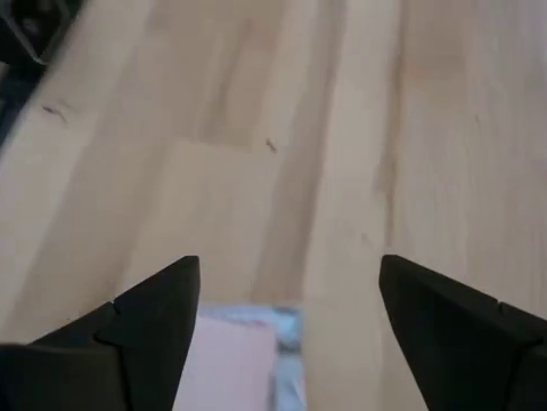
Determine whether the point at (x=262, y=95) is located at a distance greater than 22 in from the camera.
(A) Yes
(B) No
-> (B)
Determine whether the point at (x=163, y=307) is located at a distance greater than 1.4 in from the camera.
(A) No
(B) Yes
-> (B)
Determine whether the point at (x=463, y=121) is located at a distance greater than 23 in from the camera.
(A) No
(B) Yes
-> (A)
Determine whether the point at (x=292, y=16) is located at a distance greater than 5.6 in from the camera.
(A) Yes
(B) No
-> (A)
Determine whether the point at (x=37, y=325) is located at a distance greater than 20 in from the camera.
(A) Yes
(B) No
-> (B)
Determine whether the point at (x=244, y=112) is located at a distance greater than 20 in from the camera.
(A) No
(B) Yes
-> (A)
